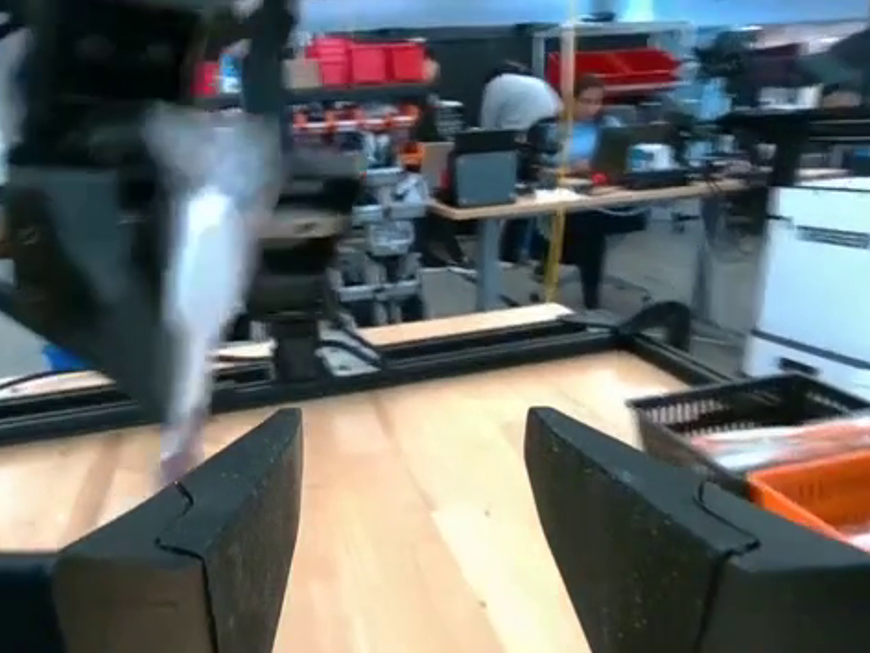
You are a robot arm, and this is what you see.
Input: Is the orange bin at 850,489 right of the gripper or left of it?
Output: right
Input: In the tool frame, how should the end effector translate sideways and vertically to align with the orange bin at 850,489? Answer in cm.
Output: Move the gripper 28.5cm to the right and 15.8cm down.
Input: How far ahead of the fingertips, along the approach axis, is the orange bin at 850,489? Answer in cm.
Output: 20.0cm from the fingertips.
